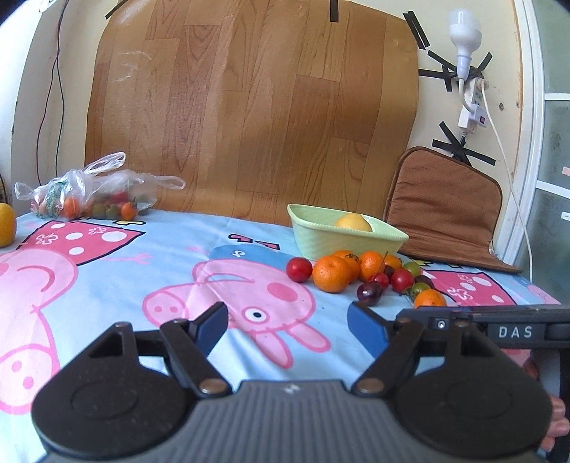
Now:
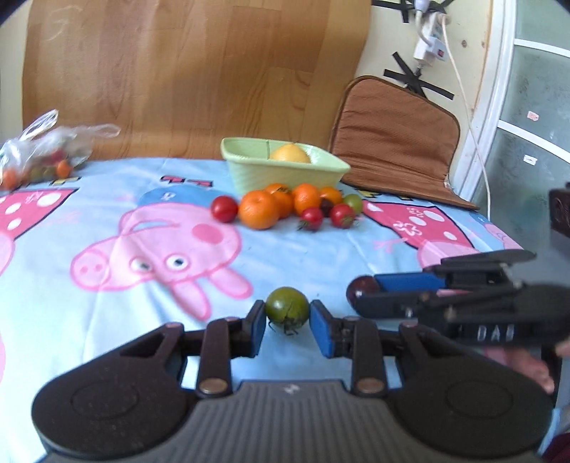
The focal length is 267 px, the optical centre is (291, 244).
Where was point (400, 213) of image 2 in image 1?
[452, 279]
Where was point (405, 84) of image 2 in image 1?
[452, 154]
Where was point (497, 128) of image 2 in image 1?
[536, 189]
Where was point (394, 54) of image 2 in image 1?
[441, 124]
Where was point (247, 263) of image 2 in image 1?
[322, 321]
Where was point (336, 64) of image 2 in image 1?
[390, 135]
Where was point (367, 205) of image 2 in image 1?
[422, 272]
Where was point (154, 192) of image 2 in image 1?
[224, 248]
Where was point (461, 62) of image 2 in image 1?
[500, 126]
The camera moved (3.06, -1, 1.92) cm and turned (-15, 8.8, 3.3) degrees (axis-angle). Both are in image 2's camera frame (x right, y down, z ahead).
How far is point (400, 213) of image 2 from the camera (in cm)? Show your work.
Same point in image 1: (452, 279)
Lens distortion: too large to triangulate
Depth ~ 38.6 cm
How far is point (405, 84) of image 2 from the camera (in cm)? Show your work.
Same point in image 1: (452, 154)
Lens distortion: too large to triangulate
Depth ~ 49.7 cm
